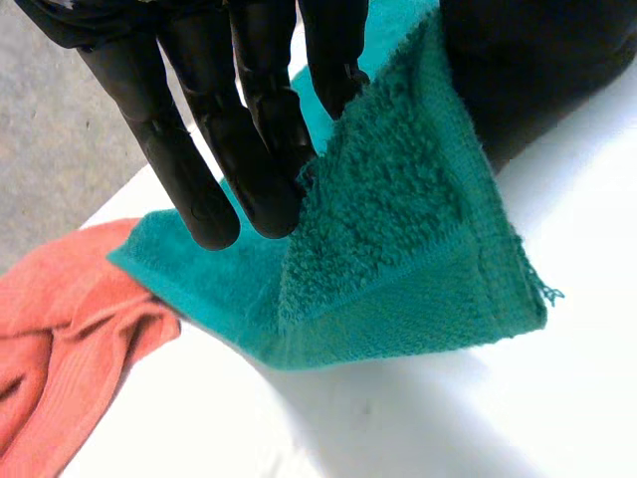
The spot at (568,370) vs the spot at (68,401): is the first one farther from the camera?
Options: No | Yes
No
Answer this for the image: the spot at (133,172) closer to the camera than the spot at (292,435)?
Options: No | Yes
No
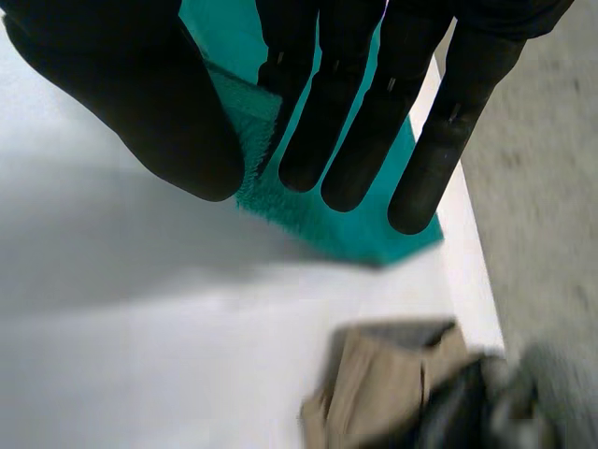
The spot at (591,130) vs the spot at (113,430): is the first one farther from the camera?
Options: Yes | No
Yes
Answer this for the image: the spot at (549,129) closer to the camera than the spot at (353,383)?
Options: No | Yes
No
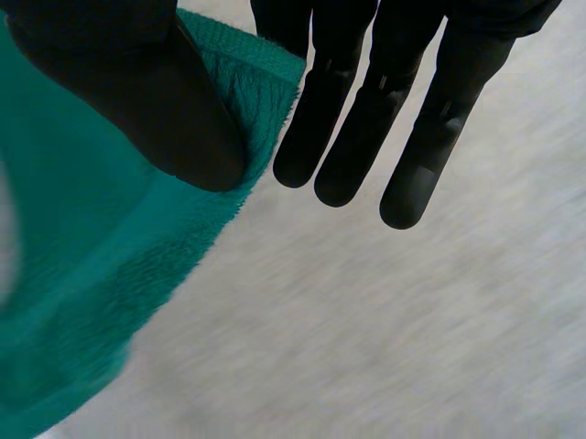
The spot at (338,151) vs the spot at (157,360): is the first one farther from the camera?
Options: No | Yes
No
